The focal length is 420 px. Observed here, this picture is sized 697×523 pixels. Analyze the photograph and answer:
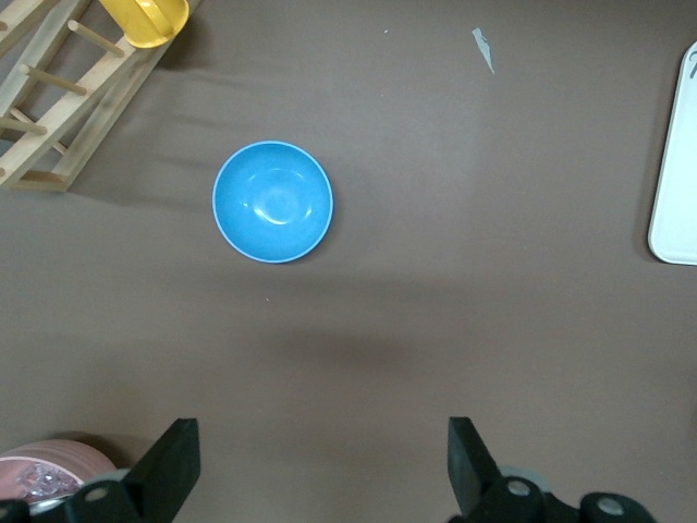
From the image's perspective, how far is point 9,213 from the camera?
0.53 metres

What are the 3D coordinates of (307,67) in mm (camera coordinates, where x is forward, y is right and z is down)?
(501, -53, -238)

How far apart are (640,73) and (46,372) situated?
33.21 inches

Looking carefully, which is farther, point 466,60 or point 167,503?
point 466,60

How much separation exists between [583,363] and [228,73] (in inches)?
22.75

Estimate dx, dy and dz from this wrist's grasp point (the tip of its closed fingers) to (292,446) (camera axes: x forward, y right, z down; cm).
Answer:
(40.9, -7.1, 18.3)

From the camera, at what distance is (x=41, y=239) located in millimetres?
538

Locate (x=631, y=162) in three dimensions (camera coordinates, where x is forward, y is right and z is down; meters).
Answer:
(0.508, 0.339, -0.126)

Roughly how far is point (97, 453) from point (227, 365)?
8.03 inches

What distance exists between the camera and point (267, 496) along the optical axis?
58.6 cm

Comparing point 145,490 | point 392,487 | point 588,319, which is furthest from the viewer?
point 392,487

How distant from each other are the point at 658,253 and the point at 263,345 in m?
0.51

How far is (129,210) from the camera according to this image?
530 millimetres

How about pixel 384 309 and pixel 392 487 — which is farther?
pixel 392 487

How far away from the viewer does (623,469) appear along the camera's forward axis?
568 millimetres

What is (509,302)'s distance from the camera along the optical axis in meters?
0.54

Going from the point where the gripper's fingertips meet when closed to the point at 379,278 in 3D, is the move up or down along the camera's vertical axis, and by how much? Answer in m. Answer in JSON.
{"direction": "up", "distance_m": 0.047}

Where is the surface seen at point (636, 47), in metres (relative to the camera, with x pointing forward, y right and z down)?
(0.489, 0.332, -0.256)

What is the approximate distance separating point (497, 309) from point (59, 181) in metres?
0.56

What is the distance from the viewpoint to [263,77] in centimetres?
50.4

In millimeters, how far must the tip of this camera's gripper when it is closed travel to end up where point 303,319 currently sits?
387

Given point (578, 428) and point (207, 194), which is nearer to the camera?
point (207, 194)

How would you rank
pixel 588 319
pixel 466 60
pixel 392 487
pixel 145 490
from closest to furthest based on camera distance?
pixel 145 490 → pixel 466 60 → pixel 588 319 → pixel 392 487

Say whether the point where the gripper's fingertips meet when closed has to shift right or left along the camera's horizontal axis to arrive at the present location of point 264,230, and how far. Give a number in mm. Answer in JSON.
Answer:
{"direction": "left", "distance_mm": 97}

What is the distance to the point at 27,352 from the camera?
56.2cm

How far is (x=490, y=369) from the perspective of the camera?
21.71 inches

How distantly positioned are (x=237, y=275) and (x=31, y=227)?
0.894 ft
